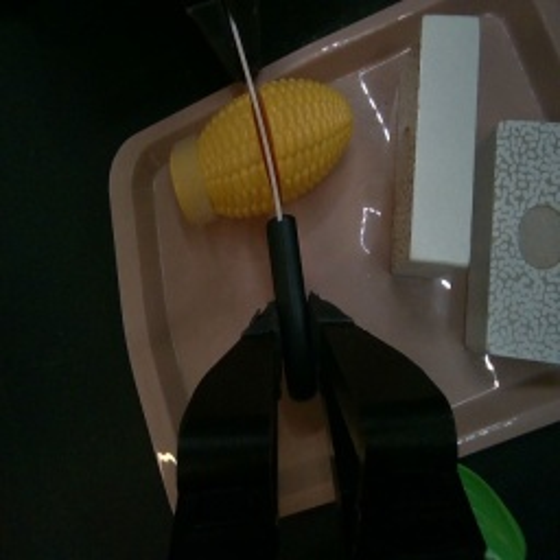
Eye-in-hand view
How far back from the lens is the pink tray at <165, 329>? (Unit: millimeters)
It's roughly 156 mm from the lens.

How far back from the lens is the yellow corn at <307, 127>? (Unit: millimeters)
It's roughly 130 mm from the lens.

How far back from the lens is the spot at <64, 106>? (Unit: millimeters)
It's roughly 178 mm from the lens.

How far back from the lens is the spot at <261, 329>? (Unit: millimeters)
It's roughly 113 mm from the lens.

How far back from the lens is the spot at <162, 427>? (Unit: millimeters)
It's roughly 140 mm from the lens.

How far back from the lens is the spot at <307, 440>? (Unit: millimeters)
It's roughly 146 mm from the lens.

